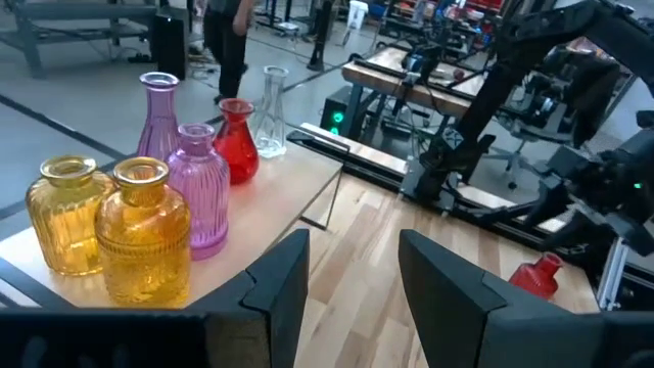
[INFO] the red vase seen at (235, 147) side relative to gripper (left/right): Left
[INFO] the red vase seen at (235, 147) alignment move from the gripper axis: Left by 131 mm; down by 42 mm
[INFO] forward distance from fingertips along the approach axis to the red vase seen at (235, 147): 318 mm
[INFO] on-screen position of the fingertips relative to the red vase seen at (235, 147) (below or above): Below
